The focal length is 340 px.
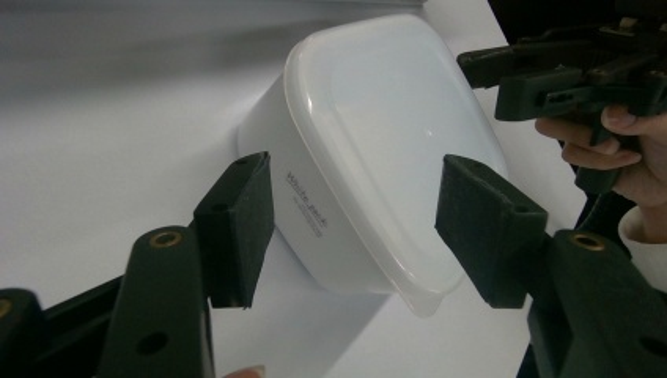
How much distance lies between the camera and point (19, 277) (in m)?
0.104

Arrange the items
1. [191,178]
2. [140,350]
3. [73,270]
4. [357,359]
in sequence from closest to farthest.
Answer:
[140,350] < [73,270] < [191,178] < [357,359]

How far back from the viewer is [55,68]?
125mm

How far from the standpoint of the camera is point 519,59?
8.89 inches

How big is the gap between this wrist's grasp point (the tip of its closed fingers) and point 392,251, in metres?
0.032

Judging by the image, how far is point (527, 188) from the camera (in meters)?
0.373

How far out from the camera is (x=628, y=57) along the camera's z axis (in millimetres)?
185

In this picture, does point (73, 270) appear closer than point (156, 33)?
Yes

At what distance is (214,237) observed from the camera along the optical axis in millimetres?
71

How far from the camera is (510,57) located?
0.222 metres

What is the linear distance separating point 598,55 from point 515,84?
0.318 ft

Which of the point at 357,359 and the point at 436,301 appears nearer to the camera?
the point at 436,301

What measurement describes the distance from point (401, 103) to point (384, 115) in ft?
0.053

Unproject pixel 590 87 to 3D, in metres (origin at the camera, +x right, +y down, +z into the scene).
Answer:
(0.134, -0.053, 0.177)

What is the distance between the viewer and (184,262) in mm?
64

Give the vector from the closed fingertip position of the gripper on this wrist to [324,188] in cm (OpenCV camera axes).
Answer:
(-0.8, 0.4, 1.4)

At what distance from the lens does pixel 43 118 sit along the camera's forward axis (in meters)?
0.119

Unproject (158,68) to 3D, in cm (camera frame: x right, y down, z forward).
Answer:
(-7.8, -5.3, 15.0)

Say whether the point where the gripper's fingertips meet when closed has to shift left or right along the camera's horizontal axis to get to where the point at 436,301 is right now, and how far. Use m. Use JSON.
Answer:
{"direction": "right", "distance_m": 0.034}

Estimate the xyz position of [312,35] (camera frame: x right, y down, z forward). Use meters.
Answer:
(-0.008, -0.056, 0.123)

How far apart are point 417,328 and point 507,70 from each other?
6.97 inches

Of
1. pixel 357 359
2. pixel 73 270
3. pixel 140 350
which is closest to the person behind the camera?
pixel 140 350

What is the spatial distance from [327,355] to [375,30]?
0.150 meters

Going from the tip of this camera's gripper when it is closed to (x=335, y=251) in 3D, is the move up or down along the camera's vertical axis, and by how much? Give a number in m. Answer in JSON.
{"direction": "down", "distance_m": 0.030}

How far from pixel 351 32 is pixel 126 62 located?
95 mm

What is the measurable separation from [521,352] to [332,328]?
0.193m
